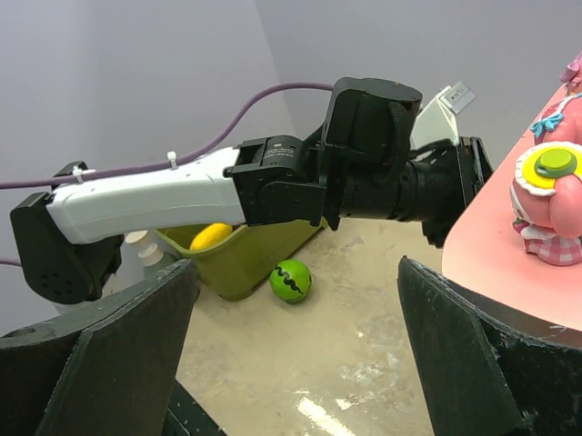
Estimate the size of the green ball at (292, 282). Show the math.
True size ≈ 8.0 cm
Edge pixels: (276, 266), (306, 295)
Apparent size = √((306 − 276)² + (295 − 266)²) = 42 px
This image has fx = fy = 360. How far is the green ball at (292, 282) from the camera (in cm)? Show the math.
Distance from the camera = focal length × true size / apparent size = 360 × 8.0 / 42 = 68.6 cm
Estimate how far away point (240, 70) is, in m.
0.949
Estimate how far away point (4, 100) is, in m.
0.629
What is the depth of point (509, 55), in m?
0.618
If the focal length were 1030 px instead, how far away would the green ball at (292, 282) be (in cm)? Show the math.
Distance from the camera = focal length × true size / apparent size = 1030 × 8.0 / 42 = 196.2 cm
